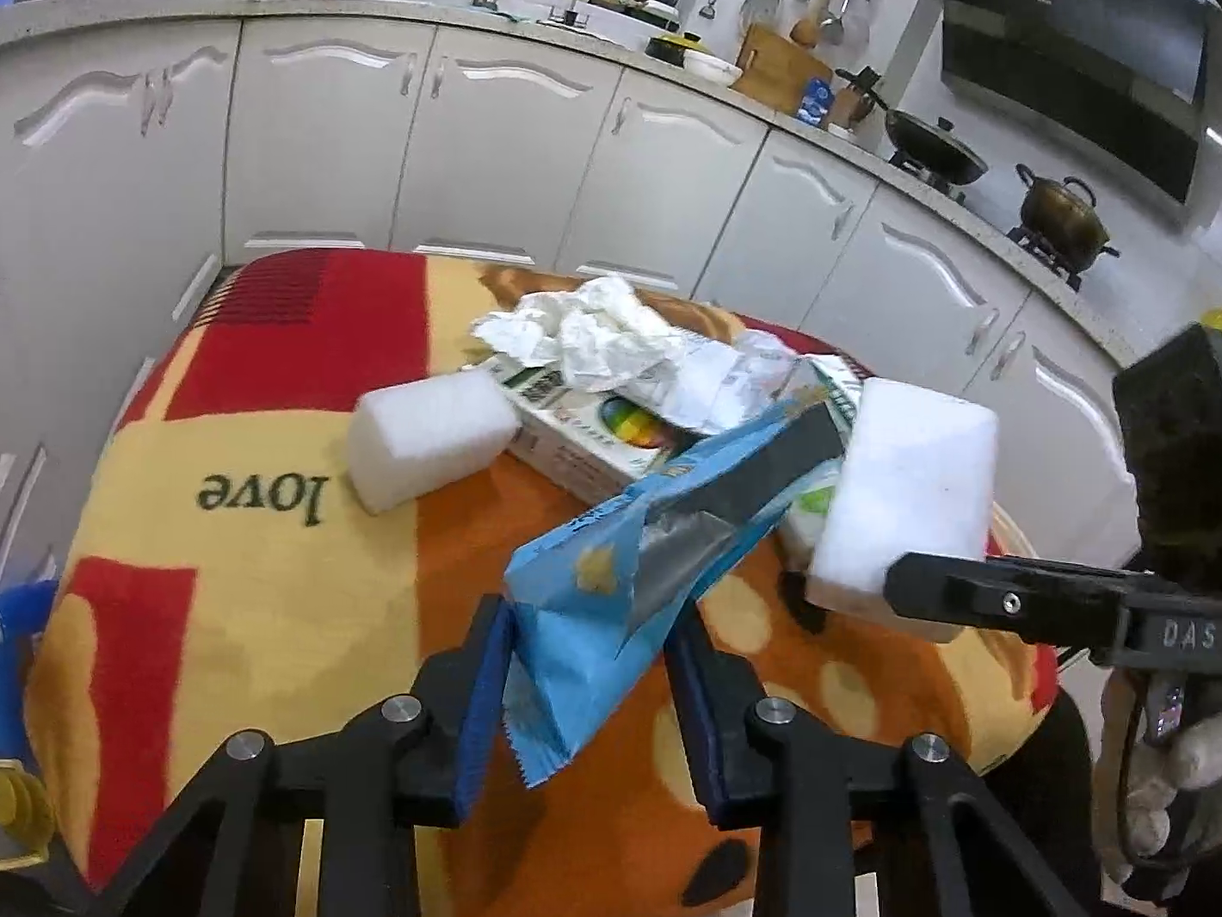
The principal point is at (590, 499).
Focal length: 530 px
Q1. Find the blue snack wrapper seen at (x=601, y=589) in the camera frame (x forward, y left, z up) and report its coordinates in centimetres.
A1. [9.5, -0.3, -1.9]

